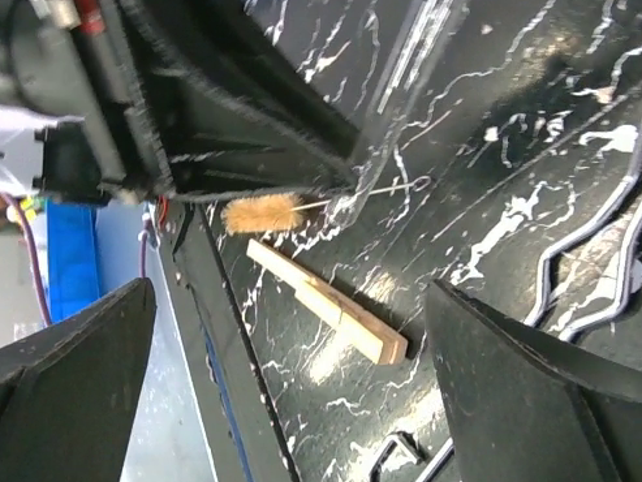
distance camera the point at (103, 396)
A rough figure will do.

0.11 m.

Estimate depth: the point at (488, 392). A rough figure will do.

0.10 m.

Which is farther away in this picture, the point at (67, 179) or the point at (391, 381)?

The point at (67, 179).

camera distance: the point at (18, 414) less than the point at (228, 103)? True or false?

True.

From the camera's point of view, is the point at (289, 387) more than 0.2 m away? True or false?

True.

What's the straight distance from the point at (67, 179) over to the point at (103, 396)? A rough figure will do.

0.46 m.

